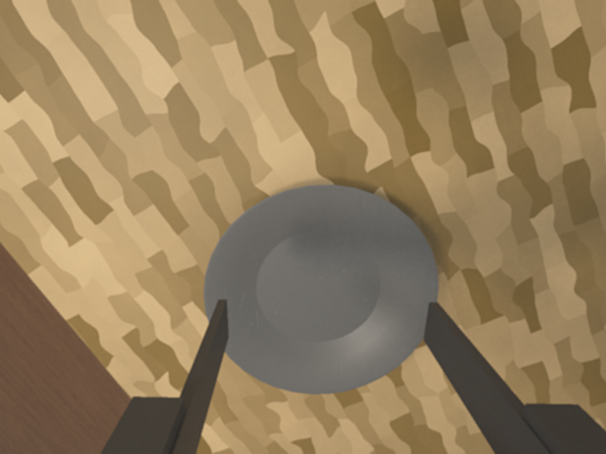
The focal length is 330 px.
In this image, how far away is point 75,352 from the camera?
3.457 ft

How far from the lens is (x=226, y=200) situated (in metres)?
0.250

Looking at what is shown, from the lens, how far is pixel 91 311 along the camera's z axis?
0.272 metres

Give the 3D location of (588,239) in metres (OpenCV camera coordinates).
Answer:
(0.223, 0.010, 0.277)

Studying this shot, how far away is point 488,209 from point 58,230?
0.333 metres

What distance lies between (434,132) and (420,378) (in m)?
0.215

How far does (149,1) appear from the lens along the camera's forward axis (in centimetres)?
20.9

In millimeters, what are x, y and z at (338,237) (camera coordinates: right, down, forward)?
(27, 8, 260)

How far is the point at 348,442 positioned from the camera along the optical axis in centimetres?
32.8

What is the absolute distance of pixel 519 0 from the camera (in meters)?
0.223

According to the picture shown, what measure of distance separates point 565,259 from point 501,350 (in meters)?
0.093

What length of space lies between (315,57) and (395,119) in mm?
70

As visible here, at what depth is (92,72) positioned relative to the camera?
8.61 inches

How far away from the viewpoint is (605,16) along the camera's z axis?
23.0 centimetres
